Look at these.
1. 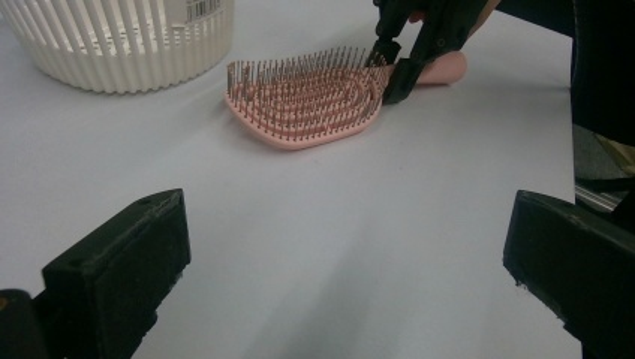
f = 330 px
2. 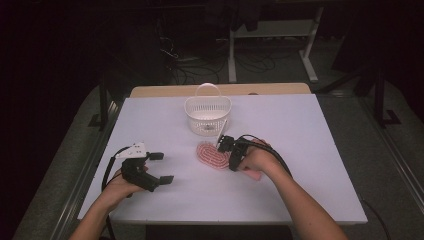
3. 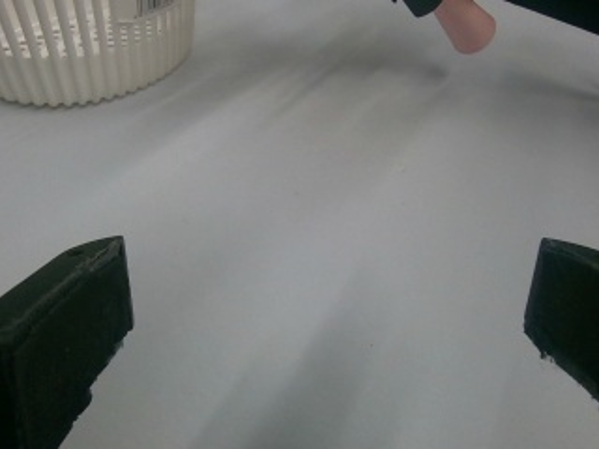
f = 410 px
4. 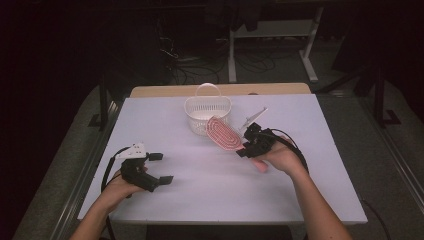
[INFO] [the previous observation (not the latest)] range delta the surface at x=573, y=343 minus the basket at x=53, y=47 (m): -0.117
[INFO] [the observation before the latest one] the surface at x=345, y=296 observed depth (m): 0.181
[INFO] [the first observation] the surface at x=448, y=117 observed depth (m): 0.281
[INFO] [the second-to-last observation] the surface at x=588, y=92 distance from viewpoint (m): 0.369
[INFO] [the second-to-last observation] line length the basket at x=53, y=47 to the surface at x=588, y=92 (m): 0.421
